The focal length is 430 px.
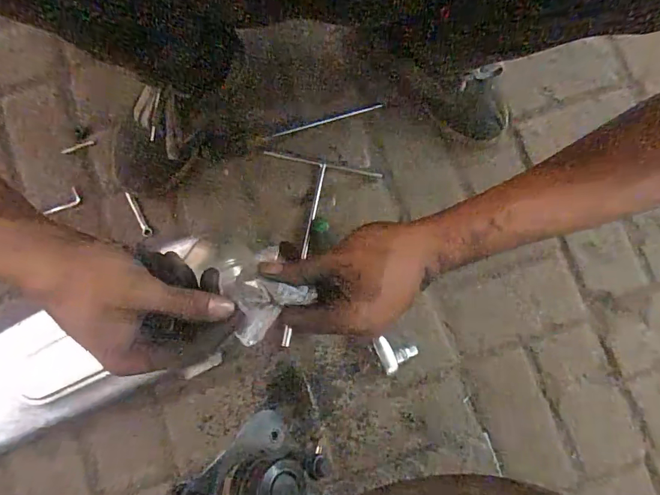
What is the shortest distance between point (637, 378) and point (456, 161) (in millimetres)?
410

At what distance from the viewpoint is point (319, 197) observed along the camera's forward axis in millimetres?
655

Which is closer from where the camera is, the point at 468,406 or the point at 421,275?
the point at 421,275

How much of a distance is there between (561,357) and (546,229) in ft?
1.336

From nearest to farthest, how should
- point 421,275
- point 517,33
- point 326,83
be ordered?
point 421,275
point 517,33
point 326,83

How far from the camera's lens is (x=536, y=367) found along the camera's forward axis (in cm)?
62.6

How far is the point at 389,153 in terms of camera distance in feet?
2.207

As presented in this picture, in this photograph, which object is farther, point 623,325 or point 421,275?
point 623,325

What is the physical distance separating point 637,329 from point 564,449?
207 millimetres

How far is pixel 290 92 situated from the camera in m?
0.653

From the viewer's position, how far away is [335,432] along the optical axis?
0.598 meters

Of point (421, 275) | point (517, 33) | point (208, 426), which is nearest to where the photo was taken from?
point (421, 275)

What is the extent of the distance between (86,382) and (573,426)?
2.212ft

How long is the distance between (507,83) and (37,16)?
0.637 m

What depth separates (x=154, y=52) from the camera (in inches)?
22.00

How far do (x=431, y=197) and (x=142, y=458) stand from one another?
559 mm

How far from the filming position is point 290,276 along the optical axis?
13.37 inches

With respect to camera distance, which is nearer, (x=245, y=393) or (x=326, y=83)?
(x=245, y=393)

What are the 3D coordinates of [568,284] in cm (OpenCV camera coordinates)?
(35.9, 5.6, 64.2)

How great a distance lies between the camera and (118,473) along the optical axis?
0.574 m

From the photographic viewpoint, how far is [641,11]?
318mm

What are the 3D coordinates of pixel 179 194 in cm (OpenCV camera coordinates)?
(-22.4, -7.8, 63.4)

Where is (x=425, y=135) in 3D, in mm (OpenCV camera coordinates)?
(150, -176, 670)
